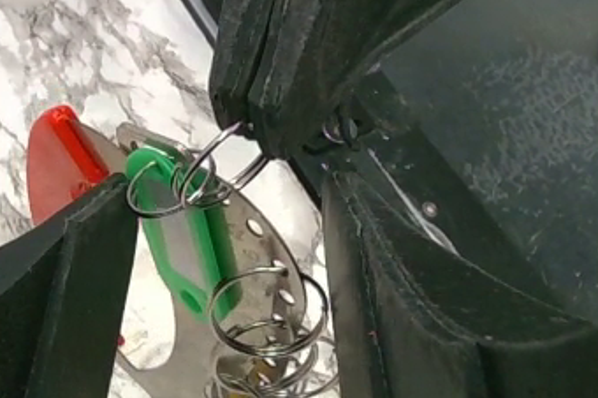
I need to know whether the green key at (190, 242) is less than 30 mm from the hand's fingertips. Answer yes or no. yes
